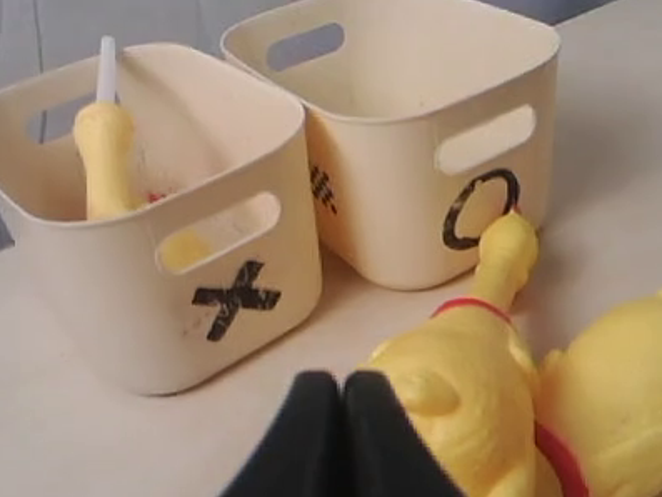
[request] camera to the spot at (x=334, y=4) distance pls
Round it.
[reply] around 69 centimeters
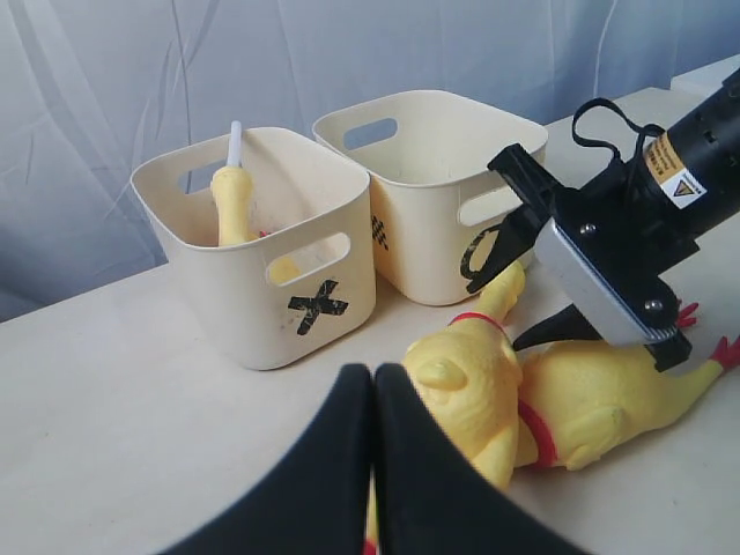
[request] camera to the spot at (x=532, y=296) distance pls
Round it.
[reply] around 57 centimeters
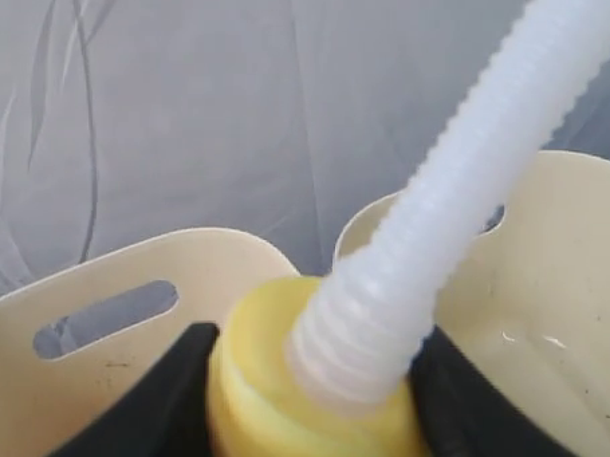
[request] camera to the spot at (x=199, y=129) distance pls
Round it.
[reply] around 50 centimeters
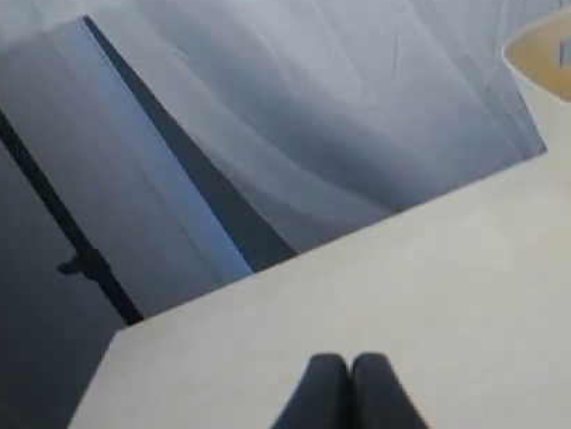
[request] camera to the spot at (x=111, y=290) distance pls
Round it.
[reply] around 90 centimeters
